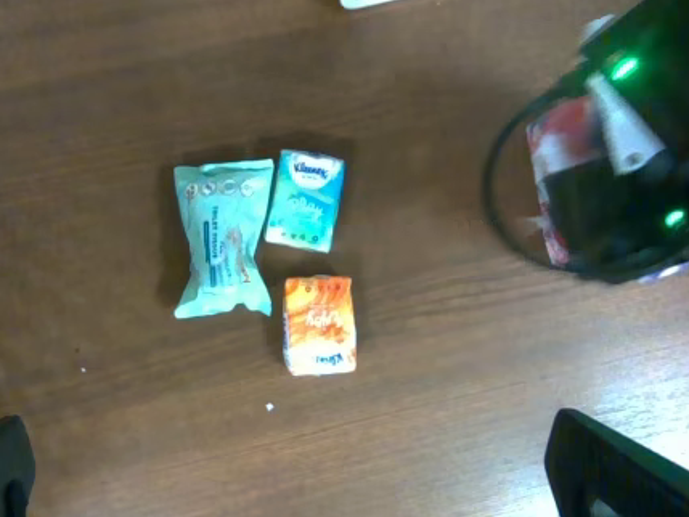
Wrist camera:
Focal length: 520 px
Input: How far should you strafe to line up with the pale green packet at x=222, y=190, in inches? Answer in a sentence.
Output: Measured left/right from the fingertips, the pale green packet at x=222, y=190 sits 2.2 in left.
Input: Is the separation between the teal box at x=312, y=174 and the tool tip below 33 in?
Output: Yes
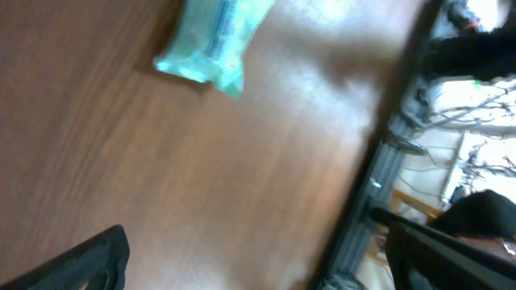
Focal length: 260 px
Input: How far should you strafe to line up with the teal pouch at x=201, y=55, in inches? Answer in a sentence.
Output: Measured left/right from the fingertips, the teal pouch at x=201, y=55 sits 1.9 in left.
